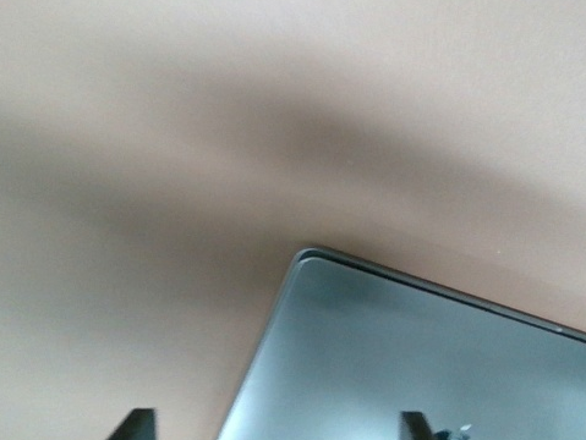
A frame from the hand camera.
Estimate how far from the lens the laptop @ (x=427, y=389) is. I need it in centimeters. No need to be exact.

approximately 31 centimeters

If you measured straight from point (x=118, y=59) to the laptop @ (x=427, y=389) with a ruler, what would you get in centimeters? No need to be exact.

approximately 27 centimeters

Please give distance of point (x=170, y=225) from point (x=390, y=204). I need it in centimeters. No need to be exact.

approximately 12 centimeters

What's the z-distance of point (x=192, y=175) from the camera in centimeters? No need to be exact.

approximately 25 centimeters

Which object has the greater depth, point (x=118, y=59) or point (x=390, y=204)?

point (x=390, y=204)

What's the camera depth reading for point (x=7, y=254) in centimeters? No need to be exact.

approximately 26 centimeters

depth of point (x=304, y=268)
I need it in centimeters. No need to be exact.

approximately 27 centimeters

